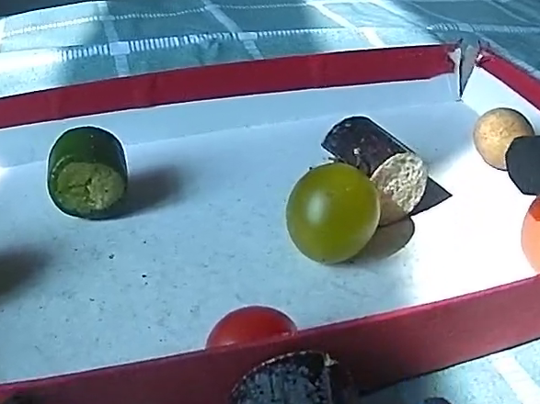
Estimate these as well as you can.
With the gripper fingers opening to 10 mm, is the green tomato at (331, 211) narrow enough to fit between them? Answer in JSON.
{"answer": false}
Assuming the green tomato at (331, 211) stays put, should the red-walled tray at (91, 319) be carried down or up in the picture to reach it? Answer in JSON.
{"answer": "up"}
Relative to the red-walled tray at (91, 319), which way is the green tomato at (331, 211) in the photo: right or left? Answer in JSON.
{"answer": "right"}
